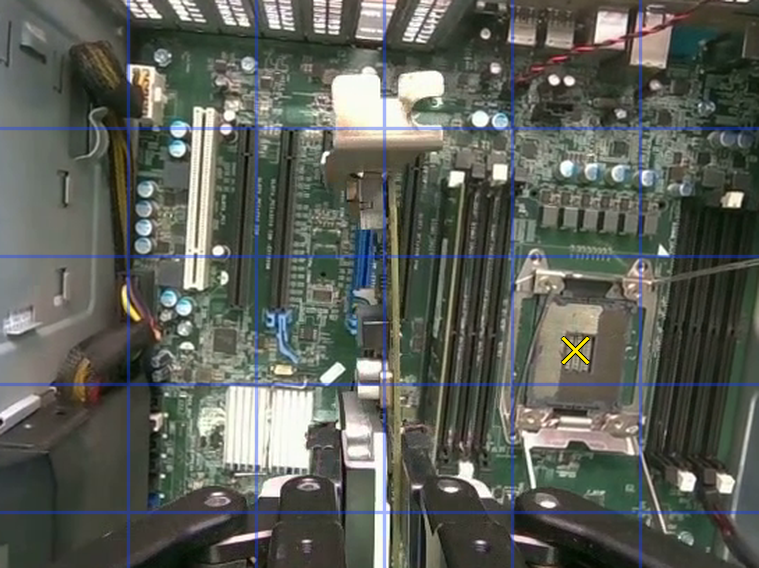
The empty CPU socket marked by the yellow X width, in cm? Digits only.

8.0

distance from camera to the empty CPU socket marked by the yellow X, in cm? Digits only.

28.3

